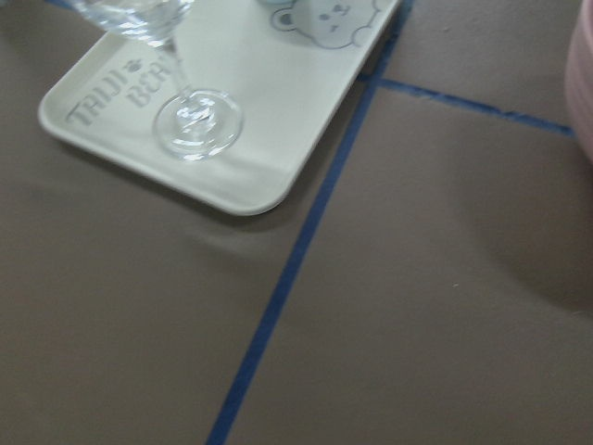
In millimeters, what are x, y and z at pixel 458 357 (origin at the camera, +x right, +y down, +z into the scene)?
(95, 78, 254)

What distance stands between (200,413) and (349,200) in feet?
0.549

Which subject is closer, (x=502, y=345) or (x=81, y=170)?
(x=502, y=345)

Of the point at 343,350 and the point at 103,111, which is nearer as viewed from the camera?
the point at 343,350

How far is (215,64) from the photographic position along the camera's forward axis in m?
0.373

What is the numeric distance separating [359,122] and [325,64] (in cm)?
6.7

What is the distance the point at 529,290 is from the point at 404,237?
8.3 centimetres

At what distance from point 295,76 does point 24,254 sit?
0.247m

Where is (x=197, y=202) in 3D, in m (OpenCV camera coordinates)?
(-0.072, -0.016, 0.314)

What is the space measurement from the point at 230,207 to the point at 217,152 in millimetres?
52

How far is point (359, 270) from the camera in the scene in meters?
0.283

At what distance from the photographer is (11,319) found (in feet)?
0.931

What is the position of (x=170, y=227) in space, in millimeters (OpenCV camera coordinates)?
(-90, 2, 306)

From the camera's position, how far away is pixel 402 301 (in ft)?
0.889

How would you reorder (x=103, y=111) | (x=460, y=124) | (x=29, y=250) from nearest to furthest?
(x=29, y=250), (x=460, y=124), (x=103, y=111)

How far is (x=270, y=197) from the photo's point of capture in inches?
12.13

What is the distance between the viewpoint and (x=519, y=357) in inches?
9.91

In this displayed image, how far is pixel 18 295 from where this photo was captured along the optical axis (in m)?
0.291

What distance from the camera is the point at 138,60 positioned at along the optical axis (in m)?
0.381

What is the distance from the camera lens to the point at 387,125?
13.16 inches

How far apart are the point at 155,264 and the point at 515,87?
1.008 feet

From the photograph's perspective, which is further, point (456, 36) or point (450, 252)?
point (456, 36)

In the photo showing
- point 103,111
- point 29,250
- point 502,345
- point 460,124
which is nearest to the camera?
point 502,345
